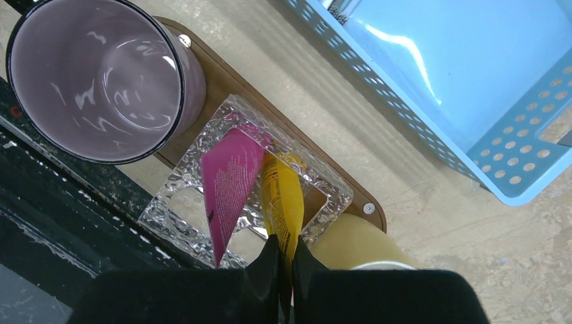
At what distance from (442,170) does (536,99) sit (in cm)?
10.4

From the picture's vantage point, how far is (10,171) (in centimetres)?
26.7

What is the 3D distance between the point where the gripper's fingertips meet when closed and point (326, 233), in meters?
0.08

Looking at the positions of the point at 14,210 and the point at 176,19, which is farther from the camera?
the point at 14,210

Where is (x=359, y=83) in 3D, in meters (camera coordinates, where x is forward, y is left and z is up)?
(0.275, -0.065, 0.077)

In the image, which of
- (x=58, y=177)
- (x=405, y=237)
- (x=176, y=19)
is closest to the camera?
(x=176, y=19)

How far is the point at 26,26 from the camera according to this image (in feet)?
0.48

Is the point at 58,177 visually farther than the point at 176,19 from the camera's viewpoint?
Yes

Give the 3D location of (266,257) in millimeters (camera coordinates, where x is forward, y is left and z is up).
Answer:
(104, 9, -32)

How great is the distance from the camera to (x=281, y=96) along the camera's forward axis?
27.3 cm

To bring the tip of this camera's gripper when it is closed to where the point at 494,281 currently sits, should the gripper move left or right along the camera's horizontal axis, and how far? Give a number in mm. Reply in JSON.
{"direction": "right", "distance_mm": 26}

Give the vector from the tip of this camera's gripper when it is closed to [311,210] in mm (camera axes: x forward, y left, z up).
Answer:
(41, -15, 7)

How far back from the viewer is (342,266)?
18.0cm

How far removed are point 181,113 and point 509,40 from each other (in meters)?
0.31

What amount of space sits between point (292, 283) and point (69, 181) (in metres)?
0.27

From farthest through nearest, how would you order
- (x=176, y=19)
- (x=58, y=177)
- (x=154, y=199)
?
(x=58, y=177) > (x=176, y=19) > (x=154, y=199)

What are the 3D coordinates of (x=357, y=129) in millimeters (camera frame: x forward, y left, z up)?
(287, -65, 36)

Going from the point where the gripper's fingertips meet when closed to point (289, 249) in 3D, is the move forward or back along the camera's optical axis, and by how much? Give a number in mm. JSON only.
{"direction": "back", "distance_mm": 31}

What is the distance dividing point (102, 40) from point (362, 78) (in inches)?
7.99

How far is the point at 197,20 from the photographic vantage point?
0.825ft

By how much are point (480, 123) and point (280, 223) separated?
0.26 metres

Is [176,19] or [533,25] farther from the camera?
[533,25]

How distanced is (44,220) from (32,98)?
0.600 feet

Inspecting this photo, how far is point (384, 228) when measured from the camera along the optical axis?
286mm

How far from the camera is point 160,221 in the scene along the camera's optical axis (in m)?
0.18

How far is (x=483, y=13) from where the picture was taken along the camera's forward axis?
0.879 ft

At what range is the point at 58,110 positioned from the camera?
16.8 cm
